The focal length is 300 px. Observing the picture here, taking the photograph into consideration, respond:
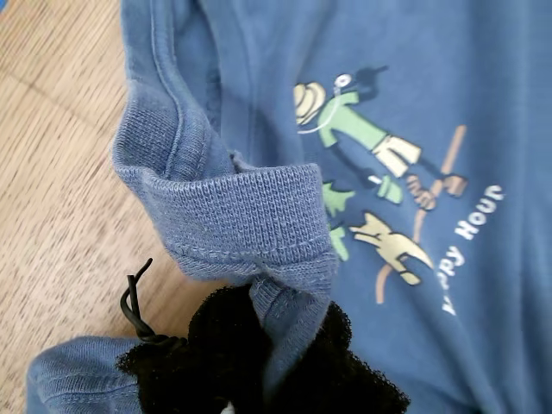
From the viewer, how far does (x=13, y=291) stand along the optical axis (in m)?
0.14

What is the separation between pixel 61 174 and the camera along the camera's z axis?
5.57 inches

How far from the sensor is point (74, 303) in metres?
0.14

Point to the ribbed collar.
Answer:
(242,220)

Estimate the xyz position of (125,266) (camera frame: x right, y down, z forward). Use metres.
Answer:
(-0.073, 0.030, 0.144)

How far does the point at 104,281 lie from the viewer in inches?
5.63

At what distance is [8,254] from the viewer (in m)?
0.14

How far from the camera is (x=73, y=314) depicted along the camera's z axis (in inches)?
5.56

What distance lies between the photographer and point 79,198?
14.2 centimetres

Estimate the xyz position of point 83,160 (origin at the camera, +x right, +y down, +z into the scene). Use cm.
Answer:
(-9.3, -2.1, 14.3)

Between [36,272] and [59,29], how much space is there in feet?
0.38

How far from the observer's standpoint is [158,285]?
0.15 meters

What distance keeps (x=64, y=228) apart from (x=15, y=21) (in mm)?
102
